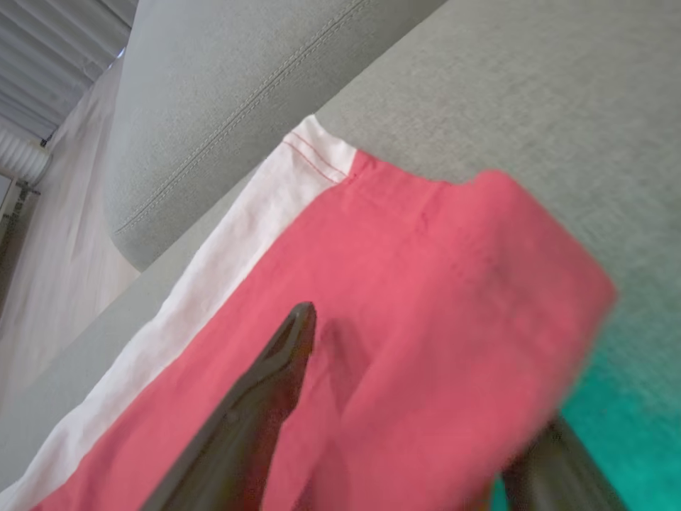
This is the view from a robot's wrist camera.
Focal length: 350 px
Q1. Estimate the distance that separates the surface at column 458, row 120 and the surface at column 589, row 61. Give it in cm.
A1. roughly 4.4cm

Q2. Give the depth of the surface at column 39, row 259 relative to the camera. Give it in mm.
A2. roughly 1910mm

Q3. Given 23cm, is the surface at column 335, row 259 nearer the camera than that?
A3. yes

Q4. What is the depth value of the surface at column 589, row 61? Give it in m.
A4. roughly 0.107m

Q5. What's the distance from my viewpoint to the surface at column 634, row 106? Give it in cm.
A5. roughly 9.1cm

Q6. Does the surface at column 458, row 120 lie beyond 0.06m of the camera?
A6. yes

